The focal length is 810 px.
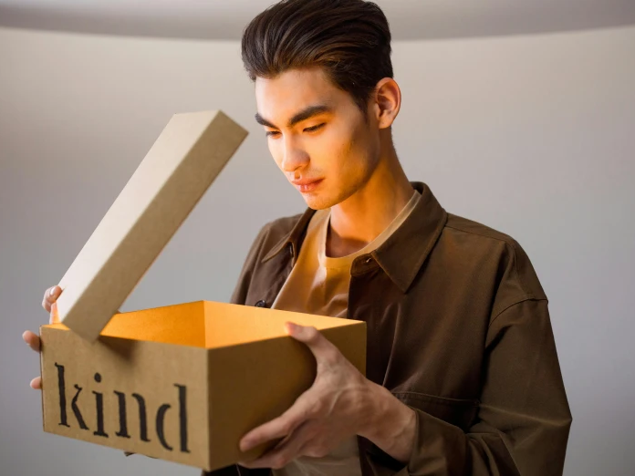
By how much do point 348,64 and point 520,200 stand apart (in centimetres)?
115

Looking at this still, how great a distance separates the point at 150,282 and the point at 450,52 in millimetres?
1068

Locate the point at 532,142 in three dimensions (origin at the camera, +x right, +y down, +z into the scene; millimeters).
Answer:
(573, -254, 2168)

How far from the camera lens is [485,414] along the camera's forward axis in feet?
3.81

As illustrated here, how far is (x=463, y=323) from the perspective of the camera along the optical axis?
1.16m

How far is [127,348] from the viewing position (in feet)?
2.91

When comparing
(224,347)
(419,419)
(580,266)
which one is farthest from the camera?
(580,266)

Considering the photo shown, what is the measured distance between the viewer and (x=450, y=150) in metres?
2.25

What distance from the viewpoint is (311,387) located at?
907 millimetres

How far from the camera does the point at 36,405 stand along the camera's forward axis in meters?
2.26

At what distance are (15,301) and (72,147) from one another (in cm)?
45

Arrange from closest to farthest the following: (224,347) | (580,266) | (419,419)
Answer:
(224,347) → (419,419) → (580,266)

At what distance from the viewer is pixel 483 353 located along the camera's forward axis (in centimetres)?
117

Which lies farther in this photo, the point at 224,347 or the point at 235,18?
the point at 235,18

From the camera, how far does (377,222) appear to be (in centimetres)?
126

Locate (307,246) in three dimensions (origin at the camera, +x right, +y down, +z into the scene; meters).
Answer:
(-0.02, 0.01, 1.36)

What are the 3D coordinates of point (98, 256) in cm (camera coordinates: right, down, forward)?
(-25, 2, 93)

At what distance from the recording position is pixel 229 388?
82 centimetres

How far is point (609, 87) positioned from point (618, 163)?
199 millimetres

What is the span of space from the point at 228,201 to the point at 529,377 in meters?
1.40

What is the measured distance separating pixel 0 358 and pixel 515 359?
159 centimetres

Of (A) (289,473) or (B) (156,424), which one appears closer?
(B) (156,424)
